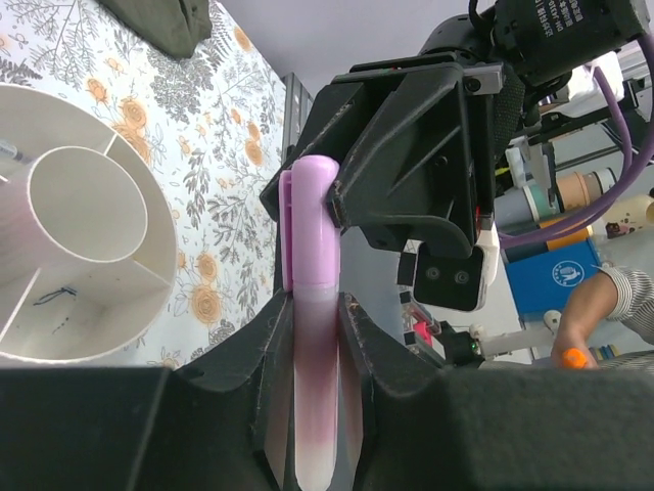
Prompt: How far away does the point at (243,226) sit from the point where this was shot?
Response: Maybe 507mm.

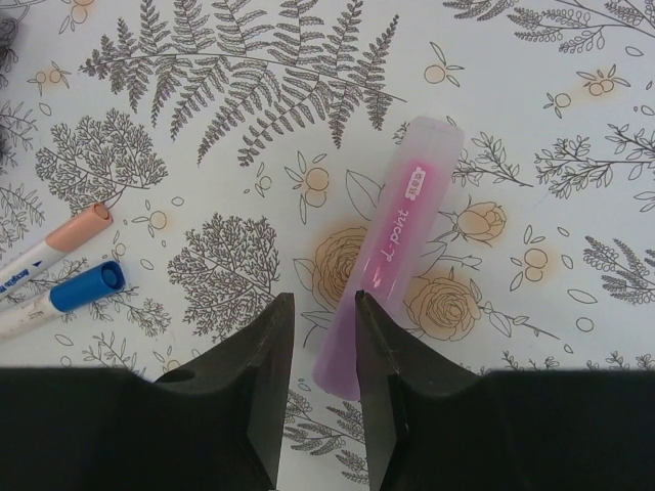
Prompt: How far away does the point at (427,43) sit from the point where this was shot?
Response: Maybe 170mm.

